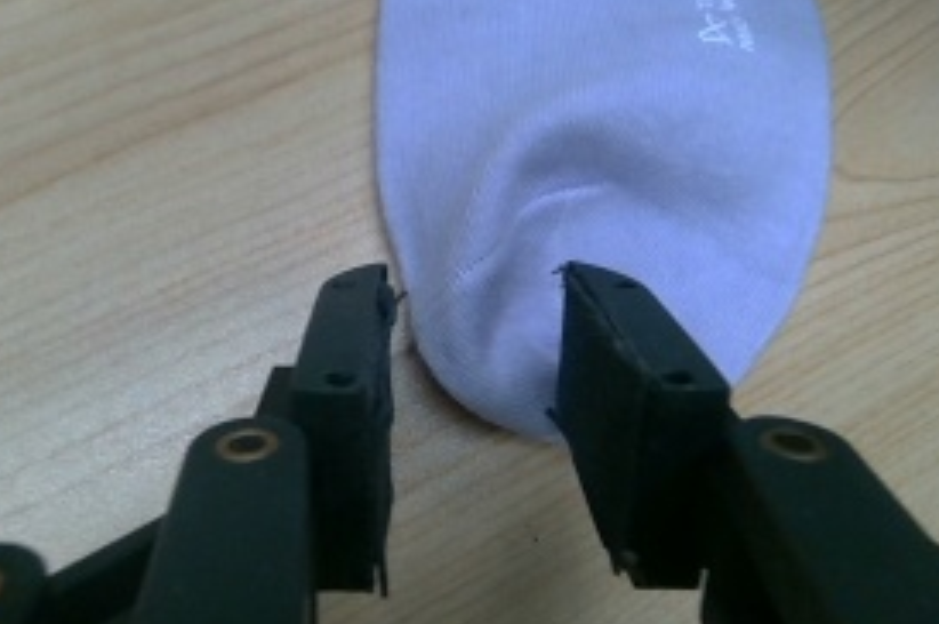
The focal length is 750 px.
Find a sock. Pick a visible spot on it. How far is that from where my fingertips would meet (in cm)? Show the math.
Where the fingertips would meet: pixel (464, 334), depth ≈ 11.4 cm
Sock: pixel (604, 84), depth ≈ 11.1 cm
Forward = object depth − fingertip depth = 11.1 − 11.4 = -0.3 cm
Right of the fingertips ≈ 2.1 cm
Down from the fingertips ≈ -3.7 cm
Straight-line distance = √(forward² + right² + down²) = √((-0.3)² + 2.1² + (-3.7)²) = 4.3 cm
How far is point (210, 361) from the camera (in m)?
0.116
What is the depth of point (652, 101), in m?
0.110
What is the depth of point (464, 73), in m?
0.118
